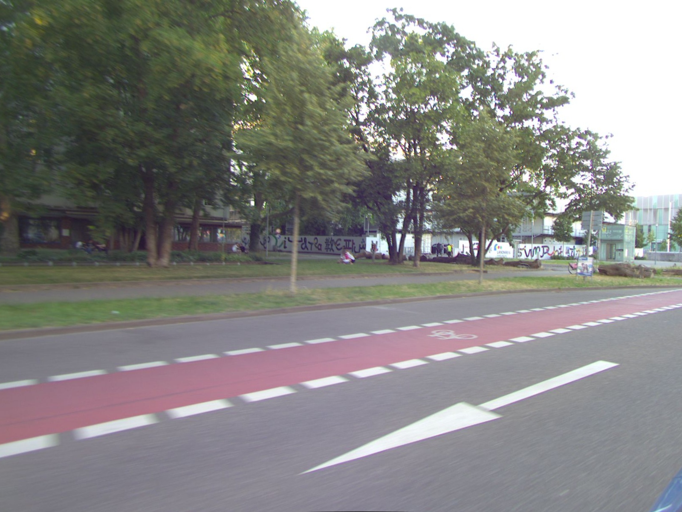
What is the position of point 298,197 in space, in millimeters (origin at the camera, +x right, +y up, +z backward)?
(-1318, 1759, -13302)

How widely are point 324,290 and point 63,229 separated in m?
39.8

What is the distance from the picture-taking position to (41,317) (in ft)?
27.4

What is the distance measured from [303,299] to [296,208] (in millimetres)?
2621

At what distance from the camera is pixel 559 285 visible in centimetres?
1739

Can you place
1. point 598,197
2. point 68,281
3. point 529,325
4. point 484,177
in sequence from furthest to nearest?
point 598,197 → point 484,177 → point 68,281 → point 529,325

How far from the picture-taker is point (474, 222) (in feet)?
61.2

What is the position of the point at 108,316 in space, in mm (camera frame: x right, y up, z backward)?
(-4570, -1150, -8591)

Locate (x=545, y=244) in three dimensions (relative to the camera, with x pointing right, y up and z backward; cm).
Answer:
(2743, 149, -5540)

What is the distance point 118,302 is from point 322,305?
4832 millimetres

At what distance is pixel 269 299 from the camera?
37.1 ft

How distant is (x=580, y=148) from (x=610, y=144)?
159 inches

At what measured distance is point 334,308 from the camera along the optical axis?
11043 mm

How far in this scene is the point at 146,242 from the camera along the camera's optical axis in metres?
16.9

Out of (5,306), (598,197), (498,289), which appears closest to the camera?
(5,306)

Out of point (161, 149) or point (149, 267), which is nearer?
point (161, 149)

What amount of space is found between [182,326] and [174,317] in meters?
0.64

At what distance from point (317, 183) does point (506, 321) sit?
6096 mm

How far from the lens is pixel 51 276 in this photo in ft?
43.7

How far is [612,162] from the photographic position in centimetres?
2117

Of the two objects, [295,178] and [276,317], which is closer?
[276,317]

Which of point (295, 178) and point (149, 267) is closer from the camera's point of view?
point (295, 178)

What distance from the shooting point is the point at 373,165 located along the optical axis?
29063 millimetres
